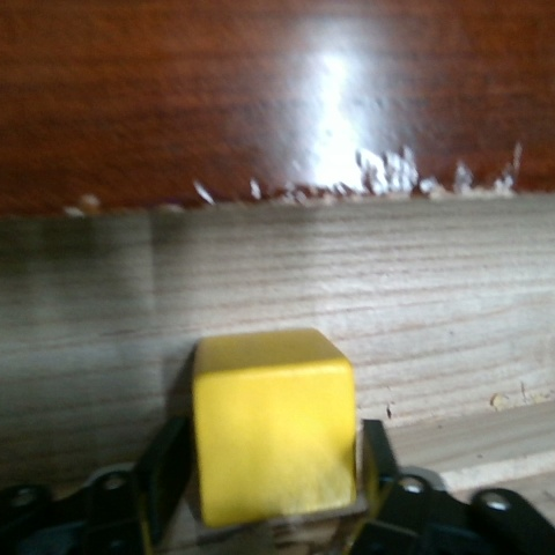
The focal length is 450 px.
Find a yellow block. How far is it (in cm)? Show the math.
Position in the image: (273, 422)
Edges: (194, 433), (357, 422)
Size in pixels = sqrt((357 - 194)^2 + (433 - 422)^2) = 163 px
Real size ≈ 4.9 cm
Depth = focal length * real size / size in pixels = 450 * 4.9 / 163 = 13.5 cm
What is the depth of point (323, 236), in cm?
18.4
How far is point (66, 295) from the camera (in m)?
0.165
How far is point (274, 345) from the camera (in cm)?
16.2
